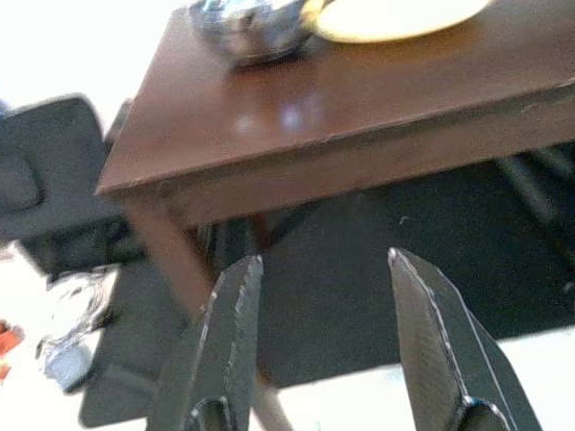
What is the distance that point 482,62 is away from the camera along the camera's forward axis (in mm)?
395

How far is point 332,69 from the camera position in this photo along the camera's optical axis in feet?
1.485

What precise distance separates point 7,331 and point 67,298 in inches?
5.83

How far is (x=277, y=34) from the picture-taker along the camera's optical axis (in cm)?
45.0

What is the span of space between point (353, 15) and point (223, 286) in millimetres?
540

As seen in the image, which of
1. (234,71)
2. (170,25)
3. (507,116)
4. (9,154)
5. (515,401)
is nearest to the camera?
(515,401)

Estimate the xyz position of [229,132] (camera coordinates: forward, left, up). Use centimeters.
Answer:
(39.4, 5.4, 7.7)

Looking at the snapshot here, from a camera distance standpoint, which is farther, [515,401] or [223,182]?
[223,182]

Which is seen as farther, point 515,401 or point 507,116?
point 507,116

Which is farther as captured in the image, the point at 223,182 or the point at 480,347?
the point at 223,182

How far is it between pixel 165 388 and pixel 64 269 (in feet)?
4.178

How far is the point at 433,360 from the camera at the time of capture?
0.251 feet

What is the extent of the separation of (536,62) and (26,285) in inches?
52.64

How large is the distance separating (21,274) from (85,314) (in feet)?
1.180

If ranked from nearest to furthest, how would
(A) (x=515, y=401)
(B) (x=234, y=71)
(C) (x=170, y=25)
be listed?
1. (A) (x=515, y=401)
2. (B) (x=234, y=71)
3. (C) (x=170, y=25)

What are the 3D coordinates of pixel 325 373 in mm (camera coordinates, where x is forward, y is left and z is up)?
(844, -75, -313)

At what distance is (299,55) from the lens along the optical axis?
0.505 metres

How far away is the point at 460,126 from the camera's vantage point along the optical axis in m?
0.348

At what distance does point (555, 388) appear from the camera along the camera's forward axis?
74.4 cm

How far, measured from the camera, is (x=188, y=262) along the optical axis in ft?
1.357

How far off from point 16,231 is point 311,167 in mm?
1038

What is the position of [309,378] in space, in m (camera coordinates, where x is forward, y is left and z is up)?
(0.841, -0.044, -0.323)

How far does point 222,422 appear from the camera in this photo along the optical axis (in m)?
0.067
